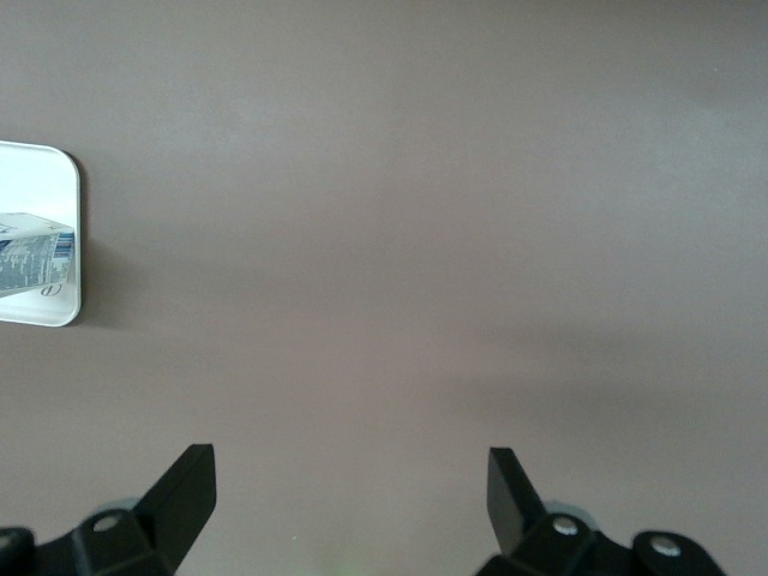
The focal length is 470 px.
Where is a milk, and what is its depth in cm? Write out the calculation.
Pixel: (37, 246)
Edges: (37, 216), (37, 288)
Apparent size = 288 - 216 = 72 px
Actual size ≈ 8.7 cm
Depth = focal length · actual size / apparent size = 470 · 8.7 / 72 = 56.8 cm
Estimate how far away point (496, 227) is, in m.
0.55
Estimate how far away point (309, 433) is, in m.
0.61
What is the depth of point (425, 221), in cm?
55.3
